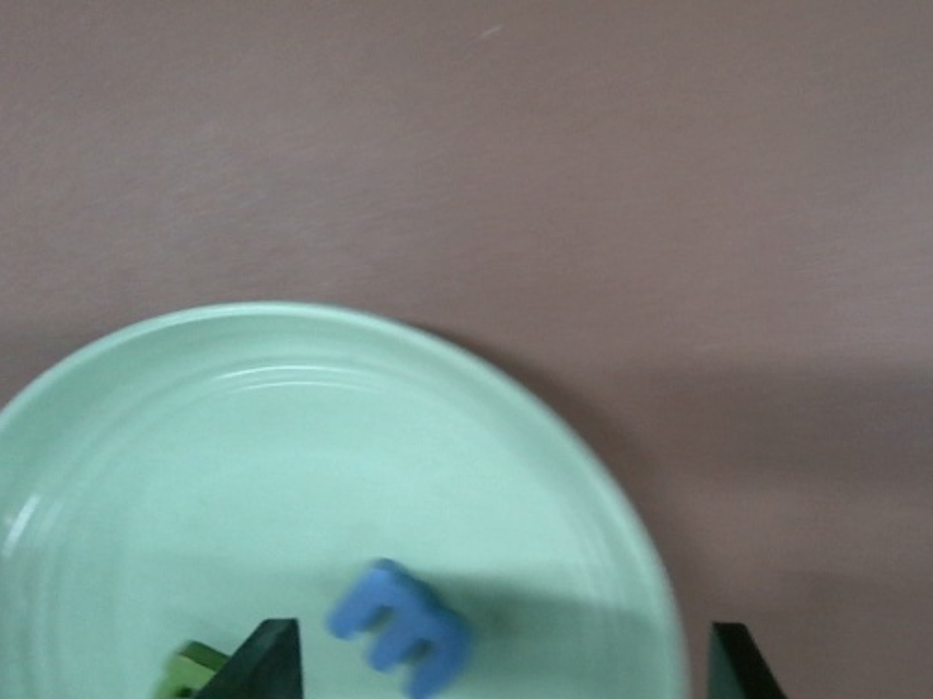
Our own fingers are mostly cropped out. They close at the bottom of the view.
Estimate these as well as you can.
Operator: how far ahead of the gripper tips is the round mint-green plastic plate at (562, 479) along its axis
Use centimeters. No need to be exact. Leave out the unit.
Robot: 2
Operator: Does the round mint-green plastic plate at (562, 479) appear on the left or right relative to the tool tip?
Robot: right
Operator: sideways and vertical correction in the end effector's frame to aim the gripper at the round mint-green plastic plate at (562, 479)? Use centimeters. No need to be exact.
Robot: right by 1, then up by 4
